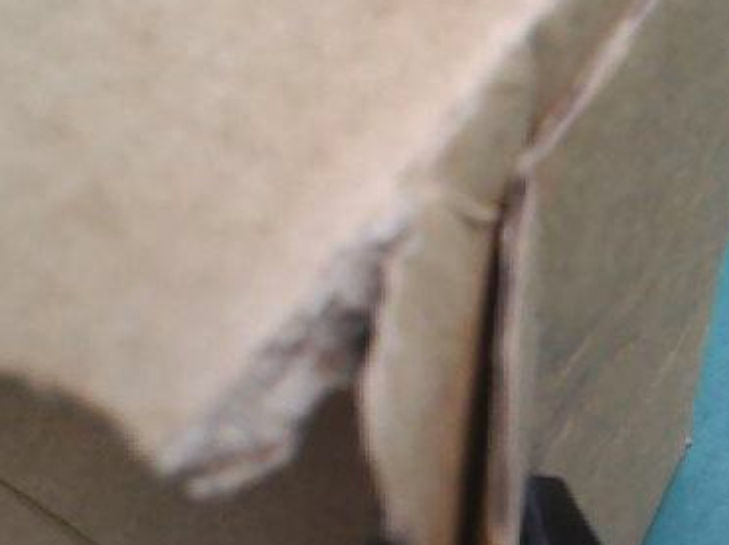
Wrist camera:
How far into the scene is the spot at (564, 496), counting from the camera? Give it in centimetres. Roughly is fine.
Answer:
It's about 11 cm away.
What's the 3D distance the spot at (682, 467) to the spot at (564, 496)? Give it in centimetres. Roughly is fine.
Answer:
About 14 cm.
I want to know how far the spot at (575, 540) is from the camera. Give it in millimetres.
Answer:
98 mm from the camera.
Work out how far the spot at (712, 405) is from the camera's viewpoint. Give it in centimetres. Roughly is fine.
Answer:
24 cm or so.
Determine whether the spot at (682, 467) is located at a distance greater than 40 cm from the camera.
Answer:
no
